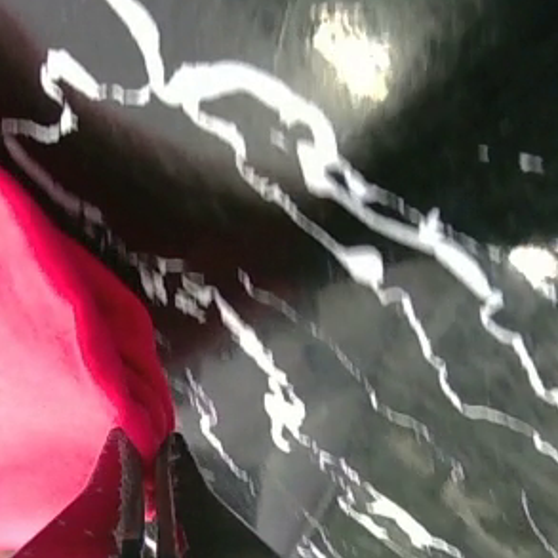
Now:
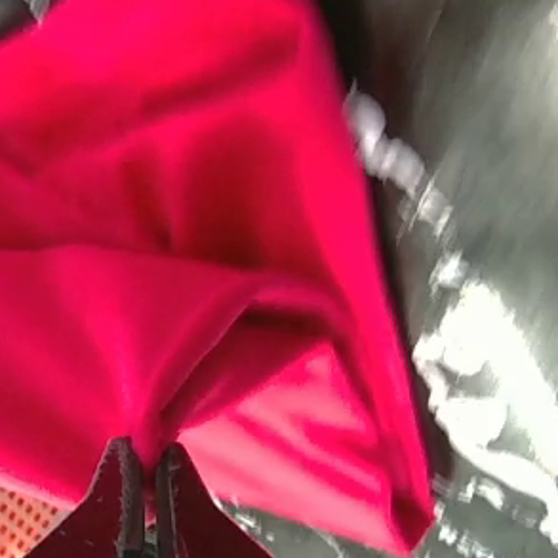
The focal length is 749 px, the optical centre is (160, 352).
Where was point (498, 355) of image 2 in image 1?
out of view
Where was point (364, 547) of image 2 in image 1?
hidden
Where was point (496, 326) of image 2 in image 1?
out of view
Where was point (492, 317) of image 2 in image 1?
out of view
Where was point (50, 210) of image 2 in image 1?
out of view
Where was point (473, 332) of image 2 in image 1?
out of view
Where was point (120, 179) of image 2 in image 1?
out of view
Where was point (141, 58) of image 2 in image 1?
out of view
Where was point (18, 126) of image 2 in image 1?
out of view
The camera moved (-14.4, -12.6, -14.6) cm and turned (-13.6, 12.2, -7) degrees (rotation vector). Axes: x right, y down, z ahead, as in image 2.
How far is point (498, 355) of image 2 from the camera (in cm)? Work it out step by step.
In image 1: out of view, so can't triangulate
Estimated depth: about 19.5 cm
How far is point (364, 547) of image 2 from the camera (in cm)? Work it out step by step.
In image 1: hidden, so can't triangulate
Estimated depth: about 35.4 cm
